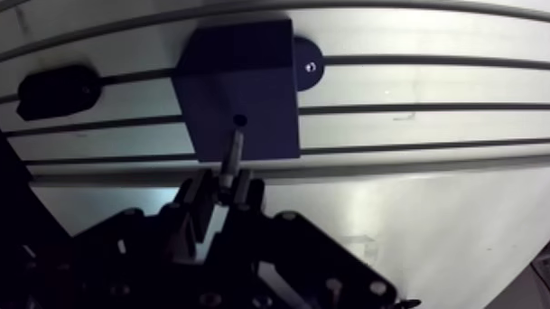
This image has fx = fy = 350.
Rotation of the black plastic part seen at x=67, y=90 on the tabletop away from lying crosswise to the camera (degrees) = 3
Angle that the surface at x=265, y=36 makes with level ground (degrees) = 89
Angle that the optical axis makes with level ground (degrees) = 45
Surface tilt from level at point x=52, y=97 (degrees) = 24
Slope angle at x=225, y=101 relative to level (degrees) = 2
